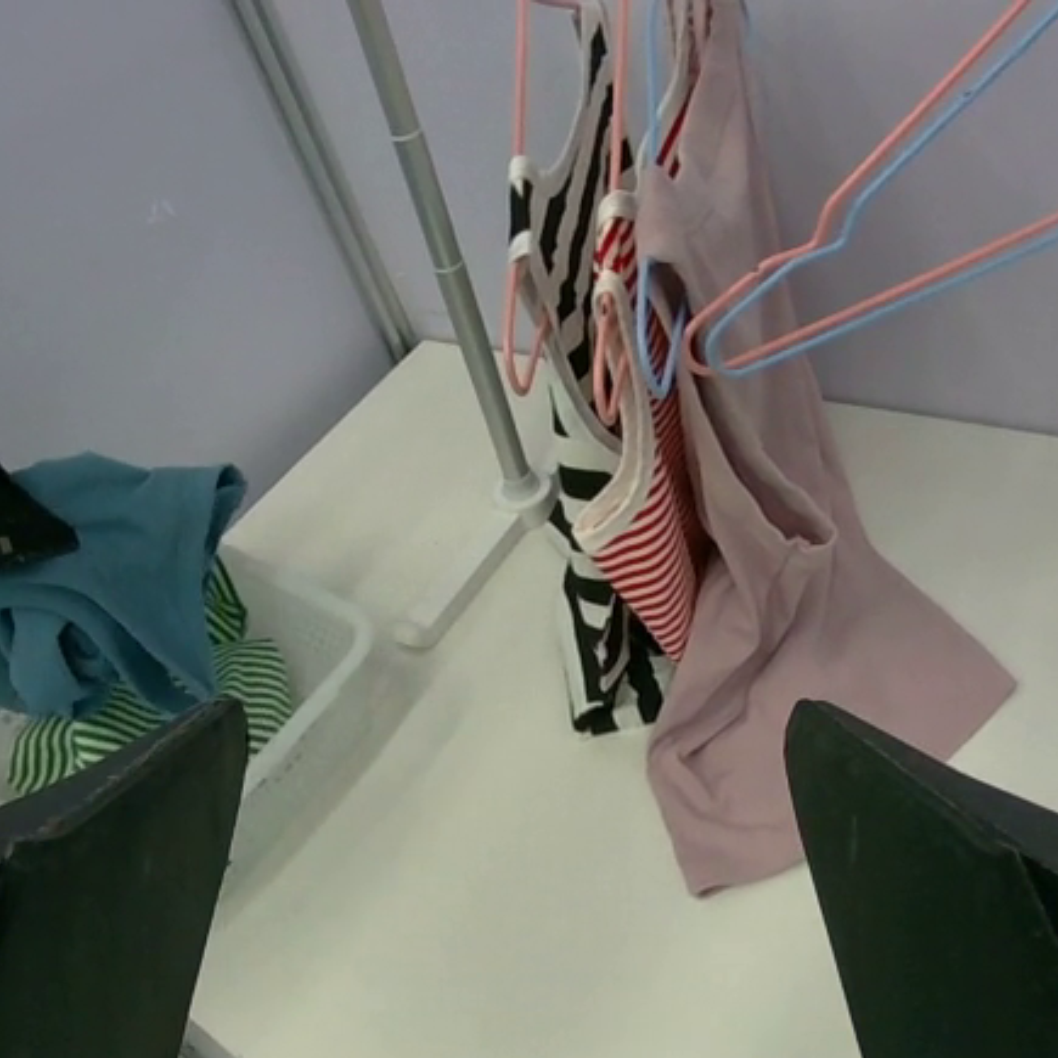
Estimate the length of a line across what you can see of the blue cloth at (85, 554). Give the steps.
Real size ≈ 16.9 cm
Endpoints: (69, 715), (96, 456)
Size in the image = √((96 − 69)² + (715 − 456)²) = 260 px
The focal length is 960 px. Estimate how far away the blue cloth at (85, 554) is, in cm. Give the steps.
Depth = focal length × real size / size in the image = 960 × 16.9 / 260 = 62.4 cm
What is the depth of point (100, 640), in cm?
58.7
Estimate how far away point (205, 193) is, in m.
0.921
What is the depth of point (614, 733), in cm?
69.0
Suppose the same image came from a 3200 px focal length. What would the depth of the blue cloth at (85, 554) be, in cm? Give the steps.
Depth = focal length × real size / size in the image = 3200 × 16.9 / 260 = 208.0 cm
